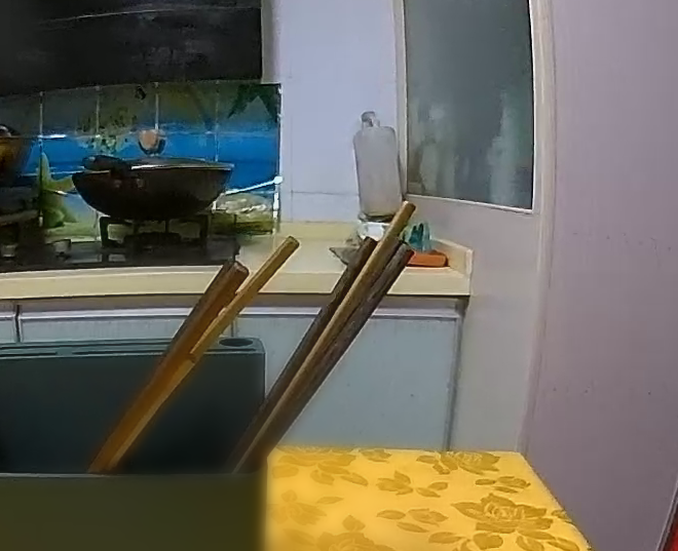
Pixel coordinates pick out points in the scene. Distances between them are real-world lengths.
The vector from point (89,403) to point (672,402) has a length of 82.9cm.
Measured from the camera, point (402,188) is 152.7cm away.
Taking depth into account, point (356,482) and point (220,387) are 24.6cm apart.
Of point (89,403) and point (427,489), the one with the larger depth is point (427,489).
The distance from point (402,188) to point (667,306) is 81.1cm.
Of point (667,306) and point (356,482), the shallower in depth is point (356,482).
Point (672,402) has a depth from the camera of 83.9cm.
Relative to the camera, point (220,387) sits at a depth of 32.8cm.
